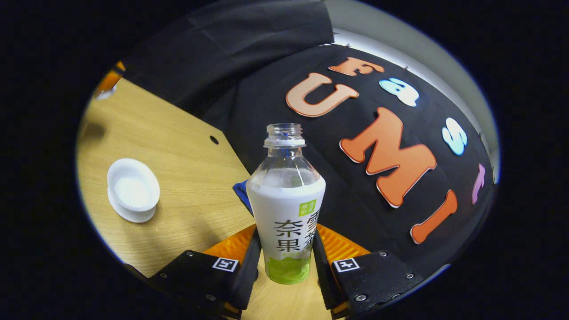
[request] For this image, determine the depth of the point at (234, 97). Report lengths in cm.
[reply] 69.4
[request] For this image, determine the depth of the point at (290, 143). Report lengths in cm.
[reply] 8.9
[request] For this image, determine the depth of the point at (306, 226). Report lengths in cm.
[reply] 8.7
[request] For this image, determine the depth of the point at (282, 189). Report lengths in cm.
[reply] 7.8
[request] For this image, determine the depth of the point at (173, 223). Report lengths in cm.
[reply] 15.3
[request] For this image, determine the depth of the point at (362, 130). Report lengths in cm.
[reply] 43.6
